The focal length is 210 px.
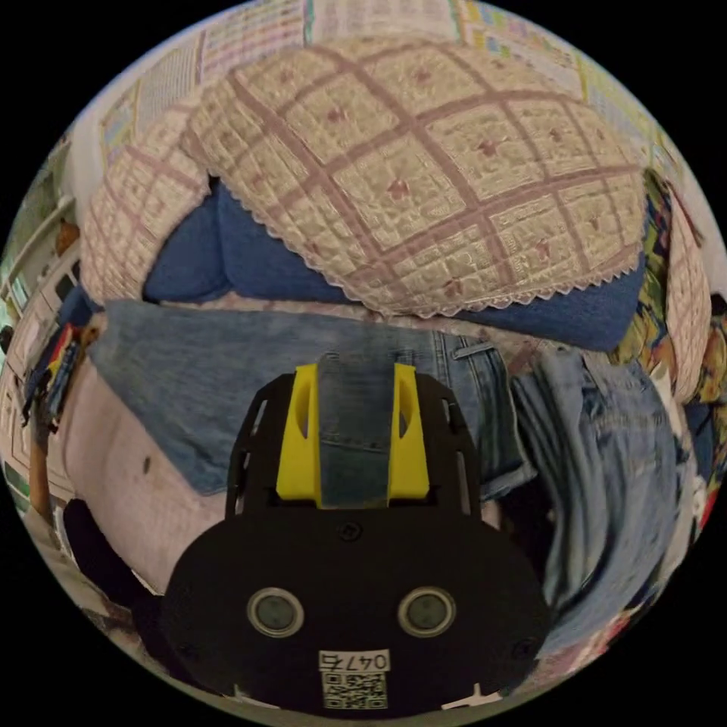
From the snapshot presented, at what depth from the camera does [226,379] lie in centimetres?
39.3

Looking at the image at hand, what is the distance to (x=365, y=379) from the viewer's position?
1.273ft

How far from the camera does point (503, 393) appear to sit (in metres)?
0.291

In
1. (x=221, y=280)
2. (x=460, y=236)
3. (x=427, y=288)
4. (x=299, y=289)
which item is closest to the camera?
(x=460, y=236)

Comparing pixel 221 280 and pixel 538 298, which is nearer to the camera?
pixel 538 298

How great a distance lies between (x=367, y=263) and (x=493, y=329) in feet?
0.992

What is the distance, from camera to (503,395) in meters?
0.291

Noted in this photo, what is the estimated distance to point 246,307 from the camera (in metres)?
0.533

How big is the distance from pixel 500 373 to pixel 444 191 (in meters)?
0.332

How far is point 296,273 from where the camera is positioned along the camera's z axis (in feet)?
1.331

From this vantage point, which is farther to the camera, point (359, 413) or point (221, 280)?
point (221, 280)

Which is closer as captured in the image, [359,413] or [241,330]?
[359,413]

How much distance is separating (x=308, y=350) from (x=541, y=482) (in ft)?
1.485

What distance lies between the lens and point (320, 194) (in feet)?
0.982

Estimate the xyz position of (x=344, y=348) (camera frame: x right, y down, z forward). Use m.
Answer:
(-0.047, -0.042, 0.431)

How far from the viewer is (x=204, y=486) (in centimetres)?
27.6

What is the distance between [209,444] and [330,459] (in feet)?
0.783

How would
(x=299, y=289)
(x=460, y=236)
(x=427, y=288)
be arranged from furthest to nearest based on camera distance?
(x=299, y=289) > (x=427, y=288) > (x=460, y=236)

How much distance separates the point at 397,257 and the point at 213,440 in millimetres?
474

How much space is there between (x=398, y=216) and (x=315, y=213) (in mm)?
150

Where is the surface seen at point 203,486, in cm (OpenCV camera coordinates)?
(-29.3, 20.8, 27.6)

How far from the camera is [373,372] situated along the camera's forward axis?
39.7 cm

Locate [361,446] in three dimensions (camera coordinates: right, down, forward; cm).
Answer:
(-0.9, 11.9, 31.4)
